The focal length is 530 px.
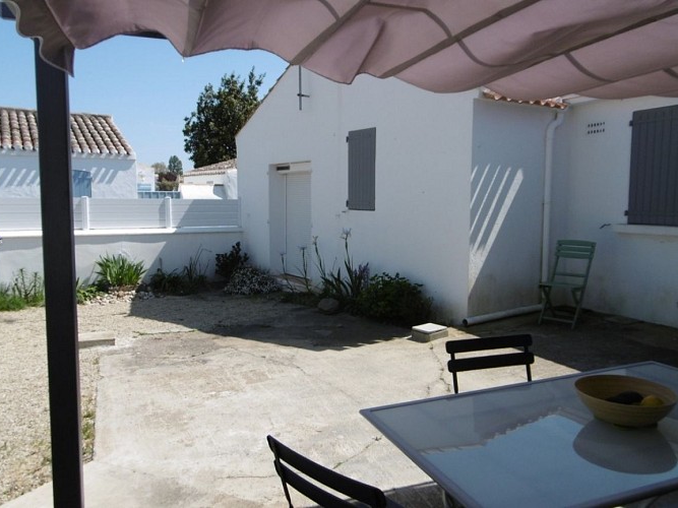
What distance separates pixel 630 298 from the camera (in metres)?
7.25

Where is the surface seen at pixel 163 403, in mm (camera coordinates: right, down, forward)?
(-1533, 1307, 4636)

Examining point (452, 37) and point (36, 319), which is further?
point (36, 319)

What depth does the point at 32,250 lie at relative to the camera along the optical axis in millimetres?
9656

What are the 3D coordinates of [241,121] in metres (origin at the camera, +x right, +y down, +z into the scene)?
(-4.90, -6.66, 26.74)

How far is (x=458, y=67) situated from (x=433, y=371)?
140 inches

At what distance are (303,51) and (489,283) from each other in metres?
5.65

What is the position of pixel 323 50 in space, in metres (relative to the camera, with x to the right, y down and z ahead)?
(-0.07, -0.89, 2.32)

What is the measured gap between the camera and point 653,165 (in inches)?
267

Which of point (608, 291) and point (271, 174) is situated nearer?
point (608, 291)

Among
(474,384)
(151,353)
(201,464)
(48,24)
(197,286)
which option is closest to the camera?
(48,24)

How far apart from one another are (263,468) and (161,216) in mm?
8632

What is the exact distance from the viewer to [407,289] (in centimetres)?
752

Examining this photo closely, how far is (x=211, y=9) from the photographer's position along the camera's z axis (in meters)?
1.83

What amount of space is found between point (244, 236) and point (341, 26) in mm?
10195

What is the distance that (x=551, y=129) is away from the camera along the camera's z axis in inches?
303

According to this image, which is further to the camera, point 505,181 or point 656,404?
point 505,181

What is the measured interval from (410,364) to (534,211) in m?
3.40

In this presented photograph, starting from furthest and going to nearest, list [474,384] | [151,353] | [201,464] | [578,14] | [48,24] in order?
[151,353] → [474,384] → [201,464] → [578,14] → [48,24]

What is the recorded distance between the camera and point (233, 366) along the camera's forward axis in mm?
5708

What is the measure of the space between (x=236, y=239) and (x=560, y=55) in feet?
33.3

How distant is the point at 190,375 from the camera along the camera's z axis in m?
5.43

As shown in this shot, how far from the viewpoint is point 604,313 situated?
7604 millimetres
